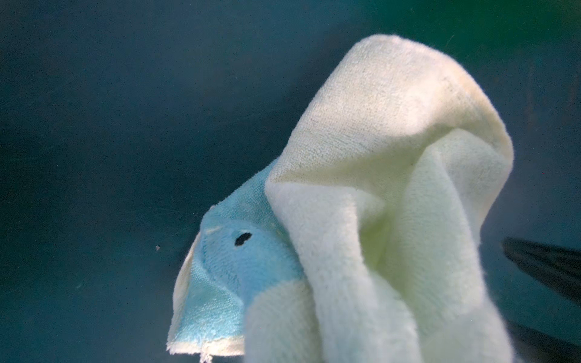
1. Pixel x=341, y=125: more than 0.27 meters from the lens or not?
no
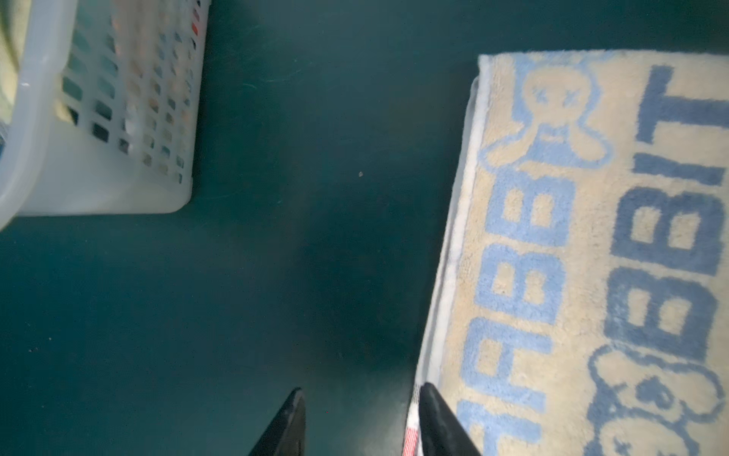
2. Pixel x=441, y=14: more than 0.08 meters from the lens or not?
yes
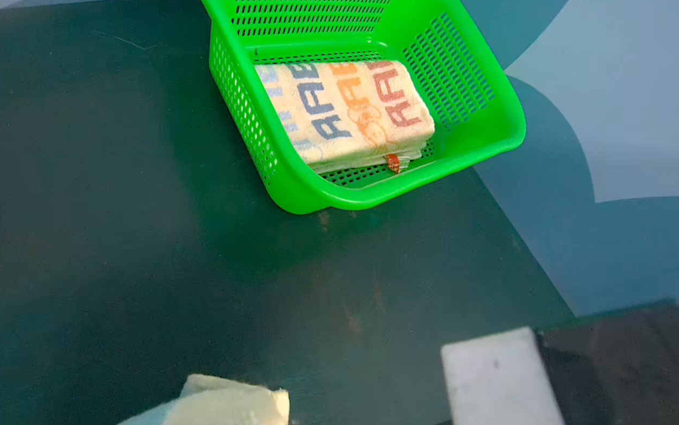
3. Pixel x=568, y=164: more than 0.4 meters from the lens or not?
yes
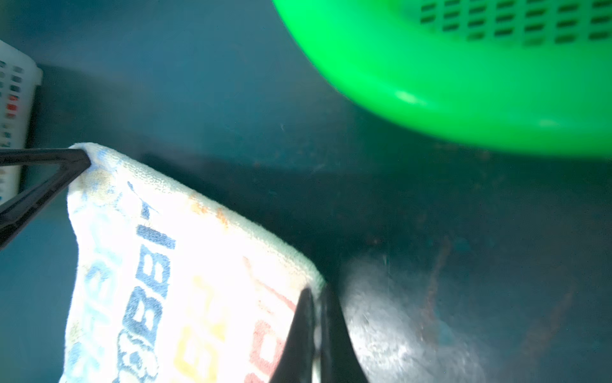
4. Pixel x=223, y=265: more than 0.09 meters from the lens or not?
yes
